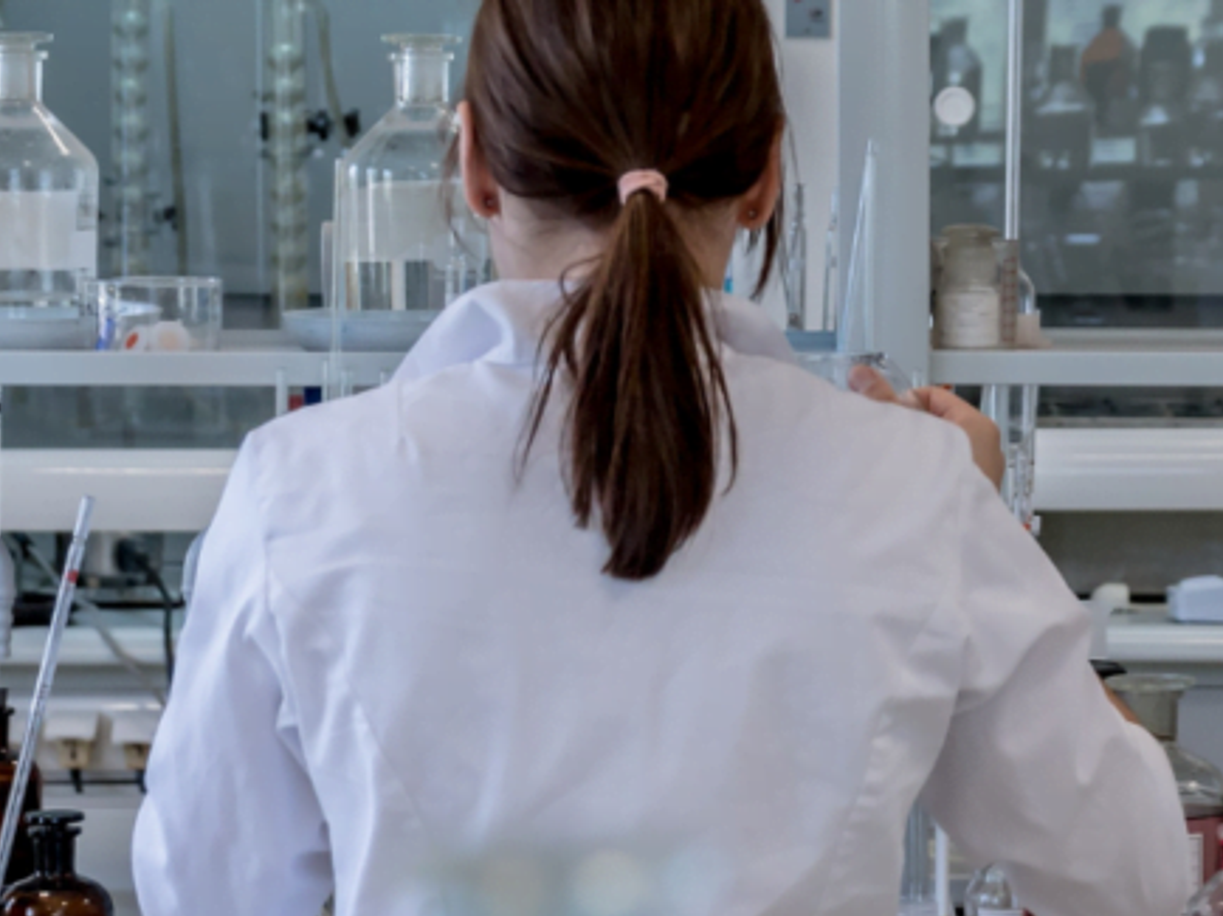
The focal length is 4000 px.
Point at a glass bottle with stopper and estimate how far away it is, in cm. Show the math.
Location: (15, 198)
Edge pixels: (12, 32), (15, 311)
Span in the image = √((15 - 12)² + (311 - 32)²) = 279 px
Physical span ≈ 22.0 cm
Distance from the camera = focal length · physical span / span in the image = 4000 · 22.0 / 279 = 315.4 cm
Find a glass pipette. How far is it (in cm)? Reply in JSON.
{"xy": [40, 700], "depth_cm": 286.5}
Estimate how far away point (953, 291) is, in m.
3.093
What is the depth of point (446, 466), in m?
2.324
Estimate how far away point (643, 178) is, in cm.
237.7
